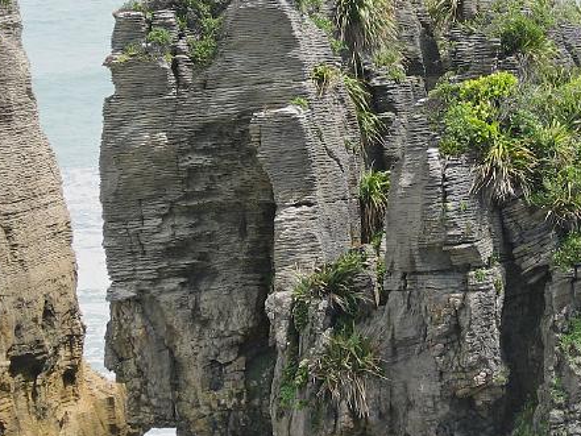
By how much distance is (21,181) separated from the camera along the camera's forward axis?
2819cm

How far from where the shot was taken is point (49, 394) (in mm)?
29210

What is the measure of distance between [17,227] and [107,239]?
13.3 feet

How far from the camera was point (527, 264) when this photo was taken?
791 inches

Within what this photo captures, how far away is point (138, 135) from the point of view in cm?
2402

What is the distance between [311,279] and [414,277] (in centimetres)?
190

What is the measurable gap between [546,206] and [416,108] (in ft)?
7.84

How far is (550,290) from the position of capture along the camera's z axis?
19822 millimetres

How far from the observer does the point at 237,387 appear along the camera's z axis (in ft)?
80.5

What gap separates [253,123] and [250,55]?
1140mm

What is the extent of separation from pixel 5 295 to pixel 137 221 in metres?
4.57

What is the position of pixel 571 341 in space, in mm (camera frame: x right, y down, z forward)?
(3517, 1553, 19351)

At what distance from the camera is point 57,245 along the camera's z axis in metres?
29.0

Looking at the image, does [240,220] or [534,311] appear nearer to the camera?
[534,311]

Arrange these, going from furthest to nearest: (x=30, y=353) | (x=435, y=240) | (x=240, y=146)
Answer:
(x=30, y=353) > (x=240, y=146) > (x=435, y=240)

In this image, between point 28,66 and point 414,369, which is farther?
point 28,66

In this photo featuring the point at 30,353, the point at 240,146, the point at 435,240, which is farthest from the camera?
the point at 30,353

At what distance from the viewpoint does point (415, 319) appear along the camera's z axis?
801 inches

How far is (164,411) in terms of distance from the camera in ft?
81.9

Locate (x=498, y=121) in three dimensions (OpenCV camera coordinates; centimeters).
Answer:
(276, -128, 2045)

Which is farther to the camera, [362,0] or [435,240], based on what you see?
[362,0]

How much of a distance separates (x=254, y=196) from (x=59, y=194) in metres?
5.99

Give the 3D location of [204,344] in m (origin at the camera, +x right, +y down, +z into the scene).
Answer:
(-1.35, 1.99, 24.54)
